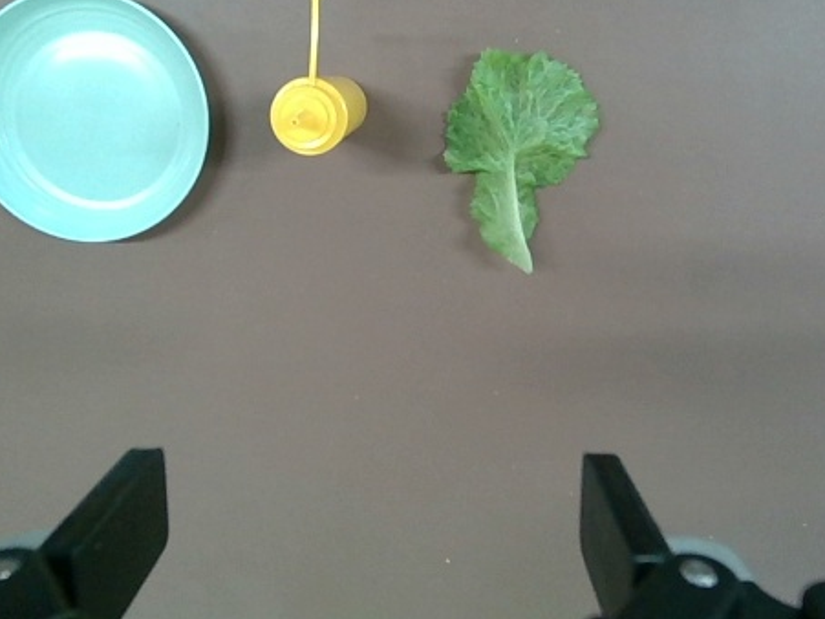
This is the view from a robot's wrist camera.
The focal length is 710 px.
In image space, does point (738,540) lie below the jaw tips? Yes.
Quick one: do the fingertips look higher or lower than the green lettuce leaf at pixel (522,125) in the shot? In the shot, the fingertips appear lower than the green lettuce leaf at pixel (522,125).
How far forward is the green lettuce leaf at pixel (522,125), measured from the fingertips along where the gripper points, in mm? It's 402 mm.
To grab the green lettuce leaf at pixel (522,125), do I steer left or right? Should be right.
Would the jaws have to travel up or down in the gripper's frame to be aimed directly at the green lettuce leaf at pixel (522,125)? Move up.
